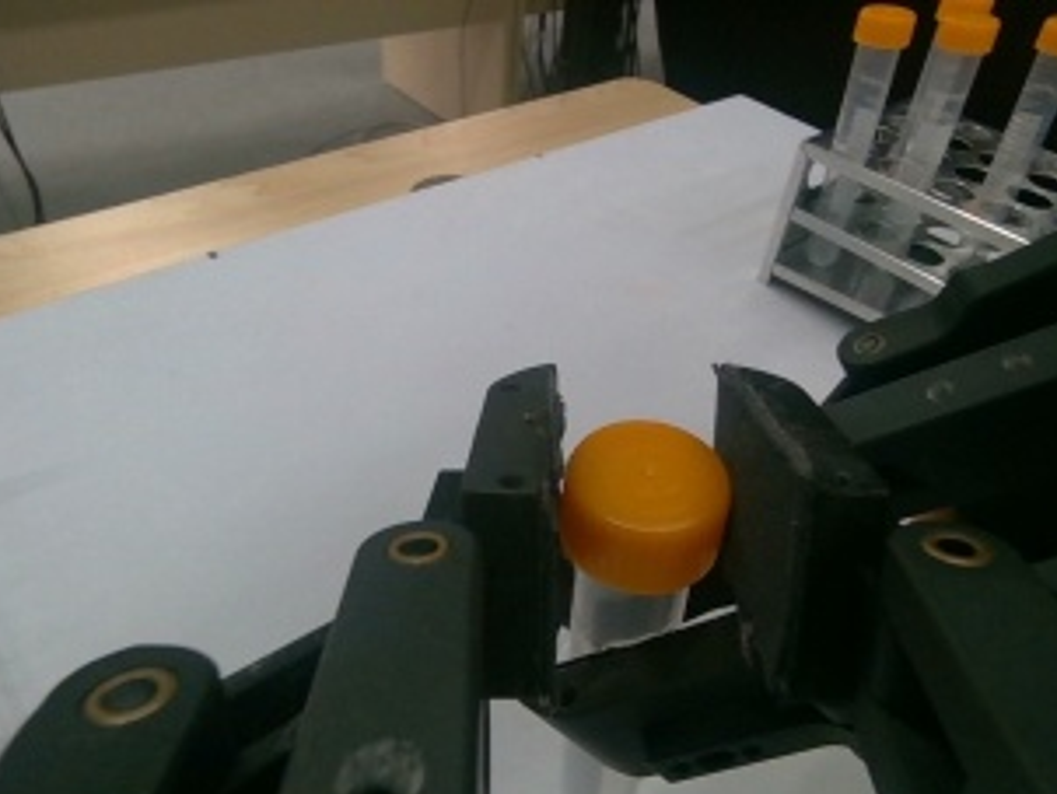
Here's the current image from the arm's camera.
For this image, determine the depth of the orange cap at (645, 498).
The depth is 8.3 cm.
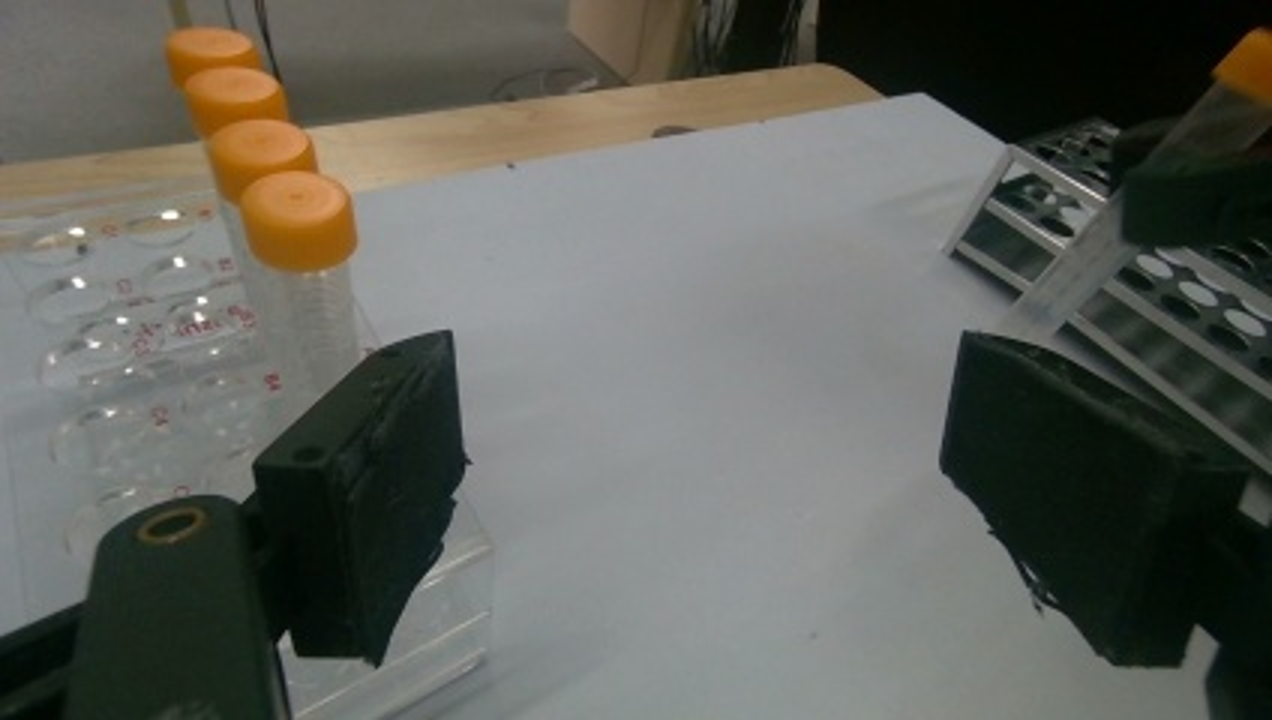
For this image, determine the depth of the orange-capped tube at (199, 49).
The depth is 16.1 cm.
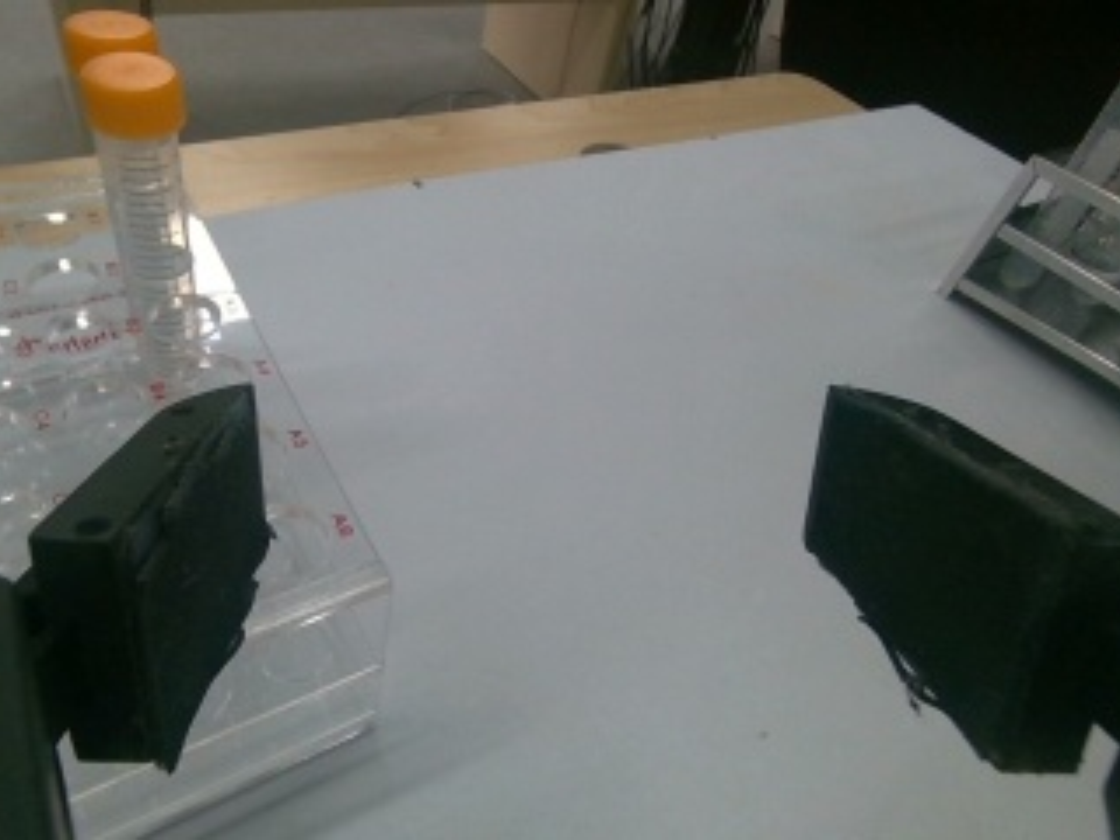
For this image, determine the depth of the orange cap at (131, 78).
The depth is 16.3 cm.
